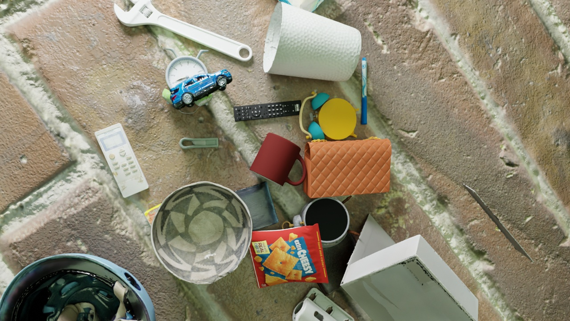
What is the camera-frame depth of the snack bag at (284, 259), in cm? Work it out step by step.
Edges: (252, 261), (323, 253)
Real span across the line of sight: about 14.1 cm
Span in pixels = sqrt((323 - 252)^2 + (261 - 253)^2) = 71 px
Focal length: about 410 px
Distance from the camera = focal length * real span / span in pixels = 410 * 14.1 / 71 = 81.4 cm
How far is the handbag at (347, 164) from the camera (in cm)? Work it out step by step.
Edges: (306, 169), (390, 165)
Real span across the line of sight: about 17.1 cm
Span in pixels = sqrt((390 - 306)^2 + (169 - 165)^2) = 84 px
Distance from the camera = focal length * real span / span in pixels = 410 * 17.1 / 84 = 83.5 cm
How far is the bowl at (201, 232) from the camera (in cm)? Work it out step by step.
Edges: (201, 181), (201, 284)
Real span across the line of sight: about 19.0 cm
Span in pixels = 284 - 181 = 103 px
Distance from the camera = focal length * real span / span in pixels = 410 * 19.0 / 103 = 75.6 cm
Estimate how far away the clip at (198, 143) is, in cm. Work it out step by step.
Edges: (178, 143), (218, 143)
Real span across the line of sight: about 7.7 cm
Span in pixels = 218 - 178 = 40 px
Distance from the camera = focal length * real span / span in pixels = 410 * 7.7 / 40 = 78.9 cm
